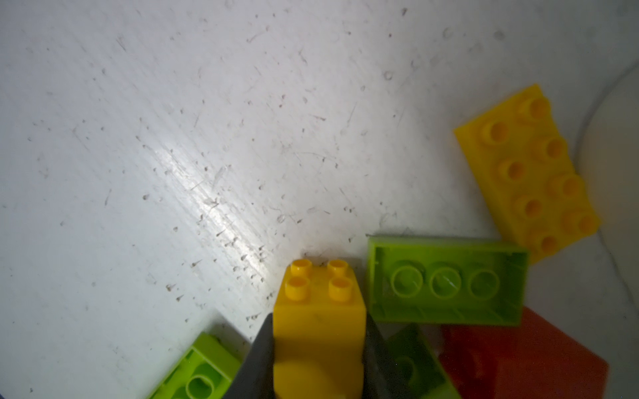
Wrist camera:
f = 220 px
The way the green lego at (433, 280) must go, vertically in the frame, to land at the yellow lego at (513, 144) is up.
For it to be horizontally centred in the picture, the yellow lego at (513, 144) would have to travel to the left.
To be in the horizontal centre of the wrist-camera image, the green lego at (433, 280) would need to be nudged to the left.
